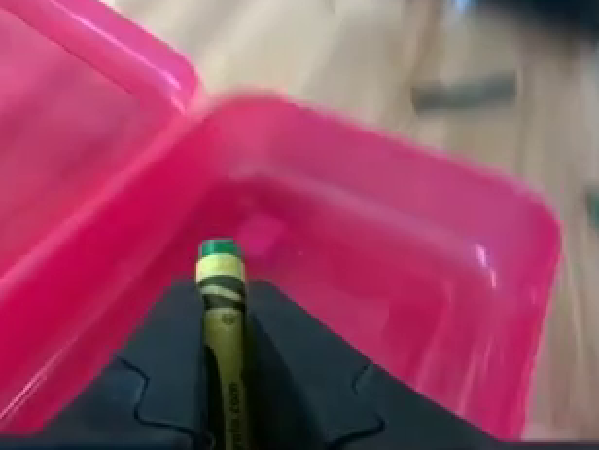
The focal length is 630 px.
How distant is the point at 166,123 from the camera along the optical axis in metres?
0.286

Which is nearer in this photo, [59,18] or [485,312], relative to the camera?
[485,312]

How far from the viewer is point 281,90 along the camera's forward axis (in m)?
0.336

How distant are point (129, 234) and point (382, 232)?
10.5 cm

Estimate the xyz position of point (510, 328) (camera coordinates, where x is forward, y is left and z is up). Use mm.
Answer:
(248, -74, -37)

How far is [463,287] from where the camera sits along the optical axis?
25.9 cm

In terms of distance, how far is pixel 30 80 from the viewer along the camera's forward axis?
11.08 inches

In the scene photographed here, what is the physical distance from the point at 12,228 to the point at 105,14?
117 millimetres

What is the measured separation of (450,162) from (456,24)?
0.230 metres

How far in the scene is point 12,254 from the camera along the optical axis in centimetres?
21.5

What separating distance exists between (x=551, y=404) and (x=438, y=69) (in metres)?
0.216

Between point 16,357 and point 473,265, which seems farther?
point 473,265

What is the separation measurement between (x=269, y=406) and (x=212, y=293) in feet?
0.074

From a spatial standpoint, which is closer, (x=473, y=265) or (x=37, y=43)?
(x=473, y=265)

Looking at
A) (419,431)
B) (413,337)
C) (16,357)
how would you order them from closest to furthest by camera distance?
(419,431)
(16,357)
(413,337)

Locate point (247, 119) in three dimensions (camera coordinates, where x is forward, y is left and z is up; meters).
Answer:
(0.262, 0.022, 0.044)

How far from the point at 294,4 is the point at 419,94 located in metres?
0.103

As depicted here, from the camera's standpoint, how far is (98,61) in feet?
0.980

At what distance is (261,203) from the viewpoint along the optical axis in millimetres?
268

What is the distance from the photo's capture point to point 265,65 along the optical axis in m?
0.350

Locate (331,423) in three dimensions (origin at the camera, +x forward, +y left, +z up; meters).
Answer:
(0.067, -0.003, -0.020)

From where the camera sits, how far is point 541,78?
16.47 inches

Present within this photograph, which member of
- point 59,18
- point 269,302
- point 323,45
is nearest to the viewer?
point 269,302
